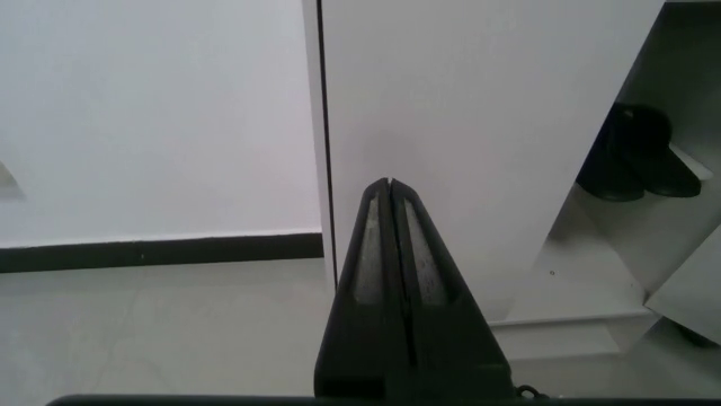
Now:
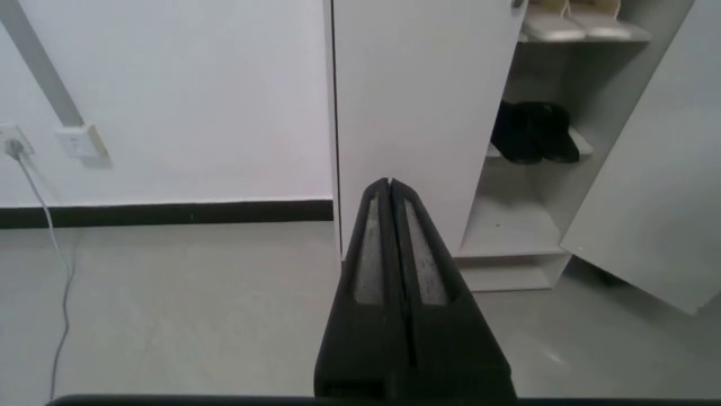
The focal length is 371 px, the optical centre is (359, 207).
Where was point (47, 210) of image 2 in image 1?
out of view
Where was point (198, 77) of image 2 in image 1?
[125, 73]
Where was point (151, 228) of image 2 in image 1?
[89, 272]
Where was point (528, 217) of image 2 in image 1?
[593, 260]
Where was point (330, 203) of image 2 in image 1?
[320, 236]
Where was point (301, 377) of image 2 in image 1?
out of view
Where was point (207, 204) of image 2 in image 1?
[160, 242]
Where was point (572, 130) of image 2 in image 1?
[673, 146]
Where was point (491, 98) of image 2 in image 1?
[596, 102]
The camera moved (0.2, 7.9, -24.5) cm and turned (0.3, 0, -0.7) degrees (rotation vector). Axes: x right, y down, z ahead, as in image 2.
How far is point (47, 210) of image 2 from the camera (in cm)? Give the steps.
Same point in image 1: out of view, so can't triangulate
Depth ≈ 99.6 cm
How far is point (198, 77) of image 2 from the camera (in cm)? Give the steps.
Same point in image 1: (125, 73)
Lens distortion: small
With the camera's turn undone = (125, 73) rotated by (-0.3, 0, 0.7) degrees = (127, 72)
Parallax in x = 127 − 198 = -71 px
Pixels from centre = 127 − 359 = -232 px
Depth = (focal length × move right − pixels from centre × move ahead) ÷ parallax = (371 × 0.2 − (-232) × (-24.5)) ÷ (-71) = (74.2 − 5684) ÷ (-71) = -5609.8 ÷ (-71) = 79.0 cm
